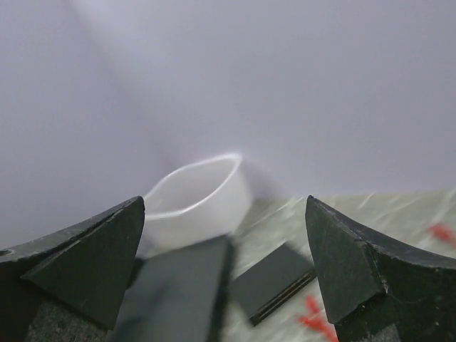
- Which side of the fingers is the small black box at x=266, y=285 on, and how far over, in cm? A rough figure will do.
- 7 centimeters right
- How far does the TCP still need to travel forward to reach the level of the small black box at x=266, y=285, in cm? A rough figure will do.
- 8 centimeters
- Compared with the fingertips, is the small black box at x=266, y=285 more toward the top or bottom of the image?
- bottom
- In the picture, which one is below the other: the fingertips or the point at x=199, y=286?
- the point at x=199, y=286
